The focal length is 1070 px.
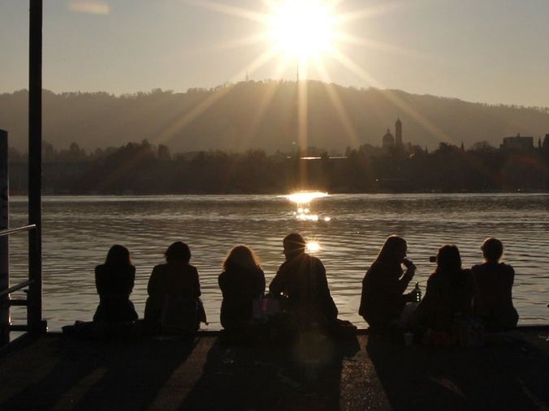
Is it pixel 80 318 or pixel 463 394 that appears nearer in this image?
pixel 463 394

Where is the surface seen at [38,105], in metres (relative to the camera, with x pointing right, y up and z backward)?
(-2.20, 0.93, -10.12)

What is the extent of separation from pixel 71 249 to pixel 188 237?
10.8 meters

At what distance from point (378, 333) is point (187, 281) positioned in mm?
1829

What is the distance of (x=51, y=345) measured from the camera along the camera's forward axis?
31.1 feet

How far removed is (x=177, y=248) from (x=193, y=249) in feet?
107

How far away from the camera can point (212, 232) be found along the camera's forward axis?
60052 millimetres

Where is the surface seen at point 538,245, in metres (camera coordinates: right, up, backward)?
(11.65, -1.76, -46.66)

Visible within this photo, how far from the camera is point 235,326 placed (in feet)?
30.5

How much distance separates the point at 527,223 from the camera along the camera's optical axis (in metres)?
74.3

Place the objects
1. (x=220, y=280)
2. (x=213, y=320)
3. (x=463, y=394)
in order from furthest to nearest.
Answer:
(x=213, y=320), (x=220, y=280), (x=463, y=394)

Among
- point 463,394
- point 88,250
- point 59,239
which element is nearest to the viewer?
point 463,394

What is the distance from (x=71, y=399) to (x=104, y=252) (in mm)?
34305

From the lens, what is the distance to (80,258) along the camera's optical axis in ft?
125

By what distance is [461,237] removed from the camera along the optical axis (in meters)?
54.1

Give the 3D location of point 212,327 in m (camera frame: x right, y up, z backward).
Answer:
(-0.94, -1.86, -16.37)

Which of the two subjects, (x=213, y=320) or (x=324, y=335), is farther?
(x=213, y=320)

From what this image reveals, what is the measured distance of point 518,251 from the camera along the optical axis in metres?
41.5

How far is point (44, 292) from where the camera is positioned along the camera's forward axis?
2564 cm

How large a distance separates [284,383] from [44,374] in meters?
1.85

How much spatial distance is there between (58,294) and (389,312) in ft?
52.2

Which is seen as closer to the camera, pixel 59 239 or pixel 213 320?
pixel 213 320

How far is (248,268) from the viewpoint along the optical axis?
963 centimetres
